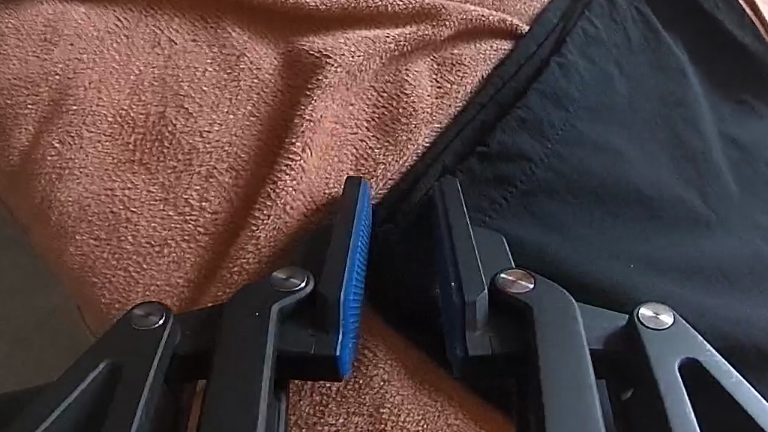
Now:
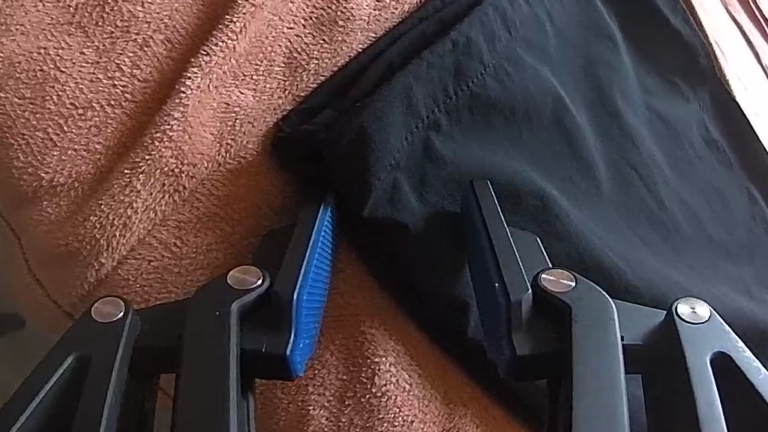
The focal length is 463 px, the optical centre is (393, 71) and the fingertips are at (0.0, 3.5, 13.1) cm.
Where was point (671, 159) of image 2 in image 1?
[749, 186]
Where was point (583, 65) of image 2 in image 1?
[654, 110]
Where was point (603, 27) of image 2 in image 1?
[672, 61]
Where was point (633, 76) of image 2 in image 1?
[706, 107]
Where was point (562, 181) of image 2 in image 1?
[637, 241]
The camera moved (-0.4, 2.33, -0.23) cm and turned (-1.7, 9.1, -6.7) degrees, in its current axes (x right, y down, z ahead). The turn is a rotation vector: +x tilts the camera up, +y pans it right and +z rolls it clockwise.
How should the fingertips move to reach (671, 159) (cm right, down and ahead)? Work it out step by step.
In image 1: (749, 186)
Lens distortion: too large to triangulate
Depth ≈ 18.2 cm
Right of the camera ≈ 12.7 cm
Down from the camera ≈ 4.0 cm
Offset = (right, down, depth) − fingertips = (12.7, 4.0, 18.2) − (0.0, 3.5, 13.1) = (12.7, 0.5, 5.1) cm
Would the fingertips close on that exact spot? no
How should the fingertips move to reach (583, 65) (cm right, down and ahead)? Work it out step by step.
In image 1: (654, 110)
Lens distortion: too large to triangulate
Depth ≈ 17.4 cm
Right of the camera ≈ 7.6 cm
Down from the camera ≈ -0.2 cm
Offset = (right, down, depth) − fingertips = (7.6, -0.2, 17.4) − (0.0, 3.5, 13.1) = (7.6, -3.7, 4.3) cm
Would the fingertips close on that exact spot? no
